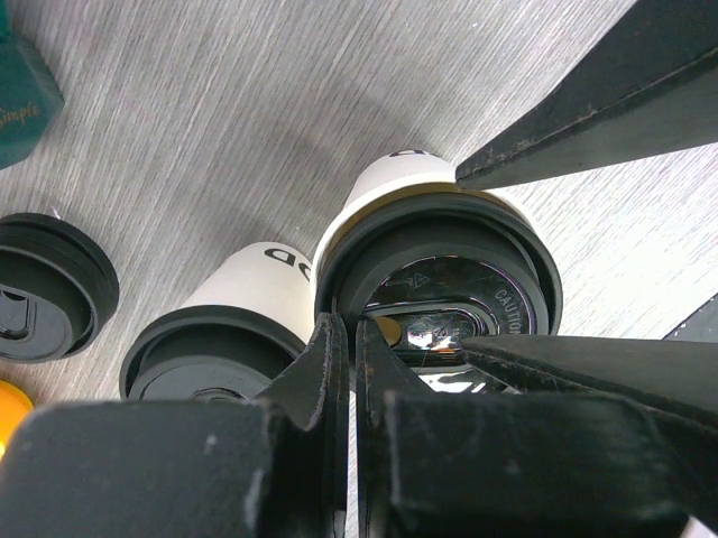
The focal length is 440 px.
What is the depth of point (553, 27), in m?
0.221
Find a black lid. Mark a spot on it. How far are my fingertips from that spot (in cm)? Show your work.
Where the fingertips would meet: pixel (350, 325), depth: about 14.9 cm
Black lid: pixel (58, 279), depth: about 24.8 cm
Ahead = object depth - fingertip depth = 24.8 - 14.9 = 9.9 cm
Right of the fingertips: about -16.8 cm
Down from the fingertips: about -1.4 cm
Straight-line distance = sqrt(ahead^2 + right^2 + down^2) = sqrt(9.9^2 + (-16.8)^2 + (-1.4)^2) = 19.6 cm
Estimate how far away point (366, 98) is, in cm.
23.7
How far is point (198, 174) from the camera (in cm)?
25.6
